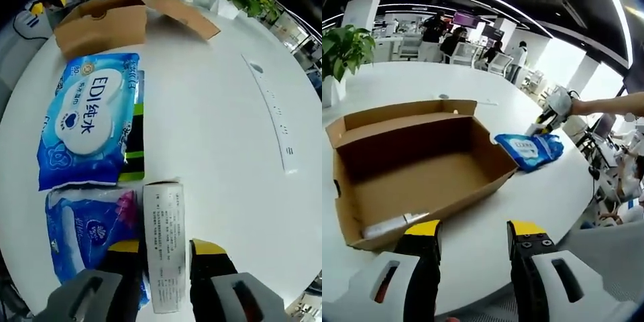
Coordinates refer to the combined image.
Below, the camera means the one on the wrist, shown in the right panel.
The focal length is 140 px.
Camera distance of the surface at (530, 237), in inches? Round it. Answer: Around 3 in.
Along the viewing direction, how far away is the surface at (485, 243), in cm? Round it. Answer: Around 23 cm.
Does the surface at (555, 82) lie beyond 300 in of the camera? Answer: No.
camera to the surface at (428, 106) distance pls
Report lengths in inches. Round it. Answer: Around 14 in.
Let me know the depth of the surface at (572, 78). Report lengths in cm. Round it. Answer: Around 358 cm.
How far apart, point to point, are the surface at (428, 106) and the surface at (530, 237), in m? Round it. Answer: Around 0.40 m.
